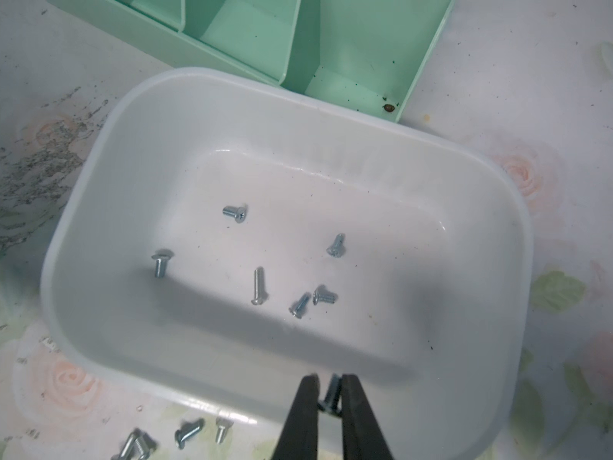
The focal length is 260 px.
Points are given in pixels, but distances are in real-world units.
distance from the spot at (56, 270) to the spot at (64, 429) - 0.128 m
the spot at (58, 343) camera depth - 0.131 m
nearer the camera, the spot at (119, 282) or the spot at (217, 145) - the spot at (119, 282)
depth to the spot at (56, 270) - 0.137 m
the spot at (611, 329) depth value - 0.188 m
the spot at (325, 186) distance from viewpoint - 0.212 m
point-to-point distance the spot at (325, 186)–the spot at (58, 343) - 0.179 m
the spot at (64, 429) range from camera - 0.187 m
